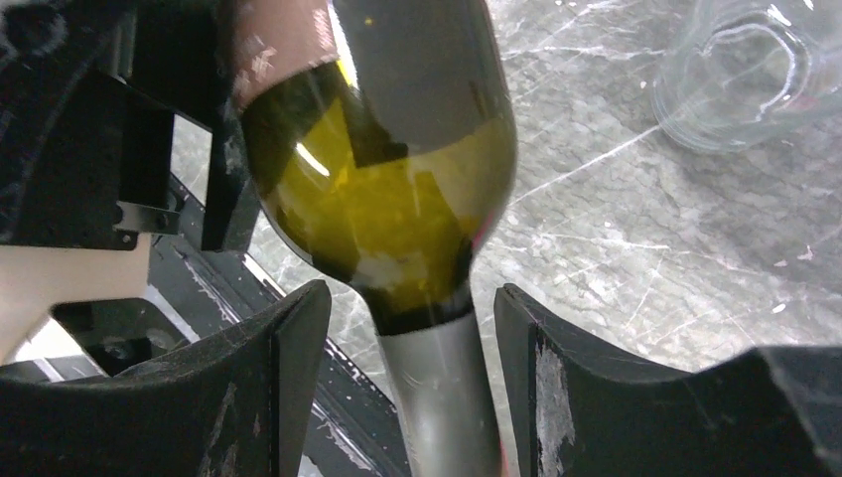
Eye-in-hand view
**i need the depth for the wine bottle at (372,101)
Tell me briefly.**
The depth is 0.094 meters.

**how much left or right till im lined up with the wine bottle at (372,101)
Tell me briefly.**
Just about 0.007 meters to the left.

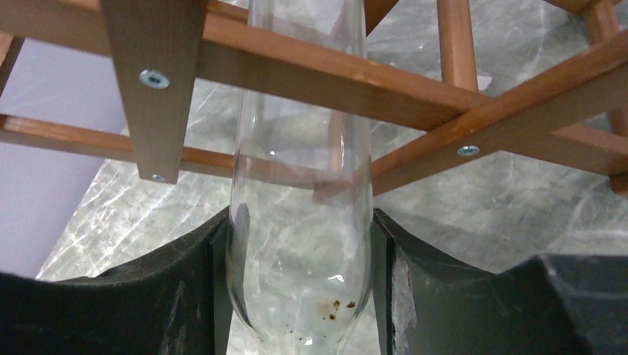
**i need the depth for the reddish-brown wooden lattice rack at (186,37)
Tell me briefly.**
The depth is 0.075 meters.

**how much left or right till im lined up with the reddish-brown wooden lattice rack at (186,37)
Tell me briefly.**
Just about 0.026 meters to the left.

